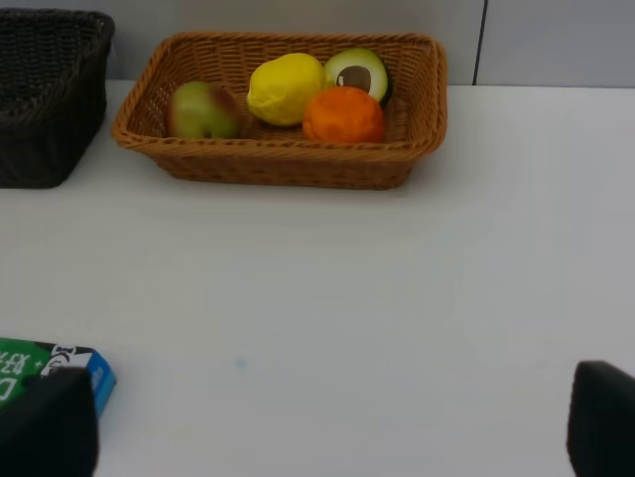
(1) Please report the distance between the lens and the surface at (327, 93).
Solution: That's 54 centimetres.
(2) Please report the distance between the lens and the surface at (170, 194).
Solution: That's 57 centimetres.
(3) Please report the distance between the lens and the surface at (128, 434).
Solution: That's 40 centimetres.
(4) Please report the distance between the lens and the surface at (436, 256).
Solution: That's 49 centimetres.
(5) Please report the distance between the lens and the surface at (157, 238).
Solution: That's 53 centimetres.
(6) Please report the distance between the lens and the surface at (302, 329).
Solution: That's 45 centimetres.
